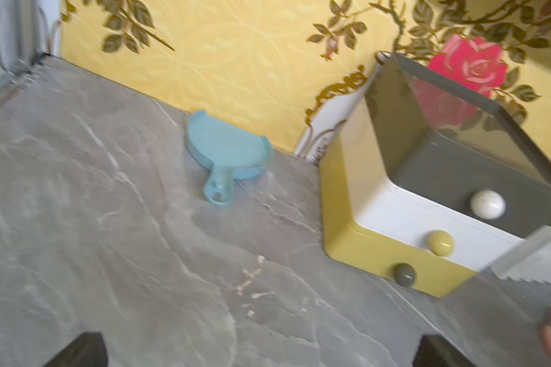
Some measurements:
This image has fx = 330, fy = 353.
The axial distance from the jaws to the grey knob @ (404, 274) is 10.2 in.
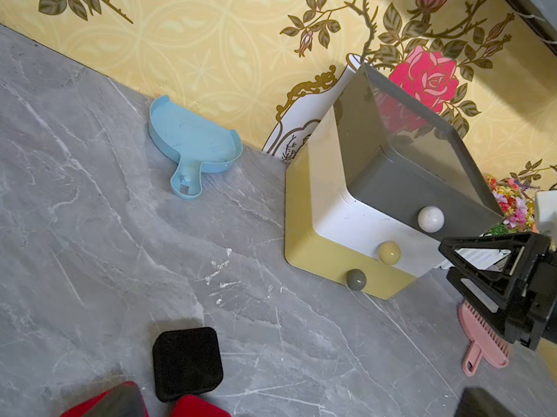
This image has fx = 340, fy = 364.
The axial distance from the jaws to the white knob @ (432, 216) is 11.1 in.
